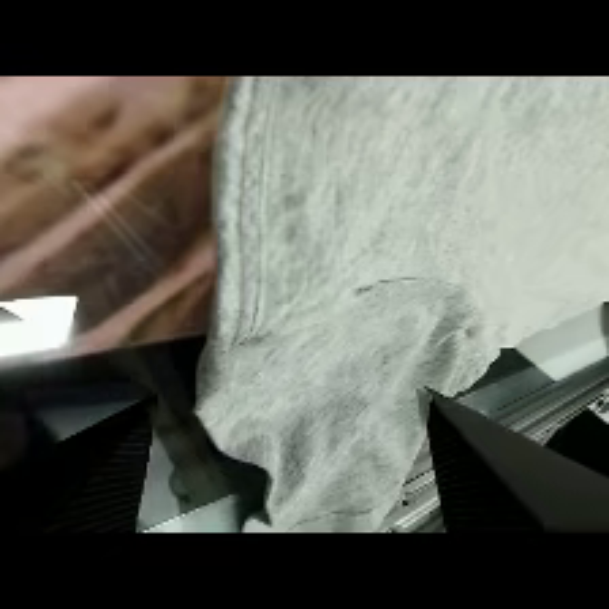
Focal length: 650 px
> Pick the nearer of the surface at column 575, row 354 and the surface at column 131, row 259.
the surface at column 131, row 259
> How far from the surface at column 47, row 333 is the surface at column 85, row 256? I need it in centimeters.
2.0 centimetres
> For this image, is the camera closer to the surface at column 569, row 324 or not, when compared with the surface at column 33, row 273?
no
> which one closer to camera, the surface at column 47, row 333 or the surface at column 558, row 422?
the surface at column 47, row 333
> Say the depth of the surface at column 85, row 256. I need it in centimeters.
13.2 centimetres
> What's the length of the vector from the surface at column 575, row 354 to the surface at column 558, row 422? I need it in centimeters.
13.5 centimetres
